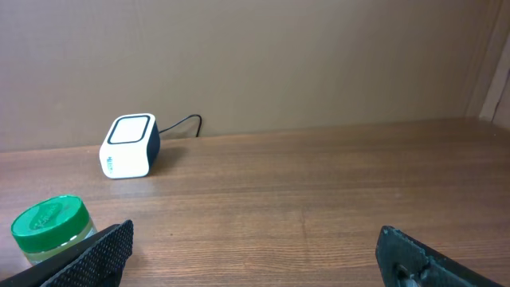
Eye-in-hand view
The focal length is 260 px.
Operator: How much further along its pointing direction must the tool tip go to reach the level of the round green lid?
[A] 19 mm [B] 70 mm [C] 37 mm [D] 135 mm
Robot: D
Operator: Tell me the sideways distance I'd have to cover to line up with the round green lid.
[A] 207 mm right [B] 207 mm left
Robot: B
